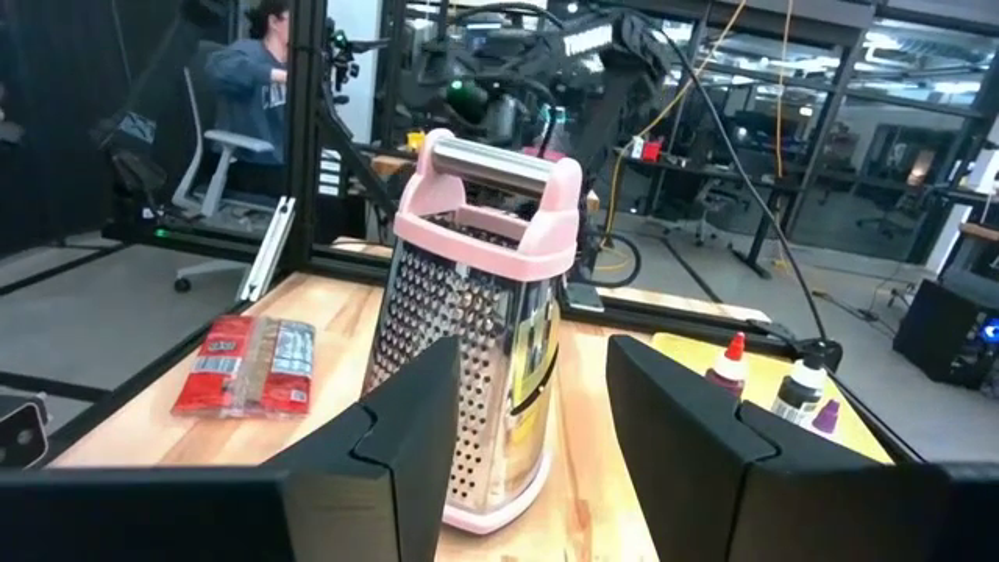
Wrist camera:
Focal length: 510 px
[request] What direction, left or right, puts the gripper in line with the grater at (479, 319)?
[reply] left
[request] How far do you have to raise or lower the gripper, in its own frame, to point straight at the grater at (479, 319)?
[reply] down: 78 millimetres
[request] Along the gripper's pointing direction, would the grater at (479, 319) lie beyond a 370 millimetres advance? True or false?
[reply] false
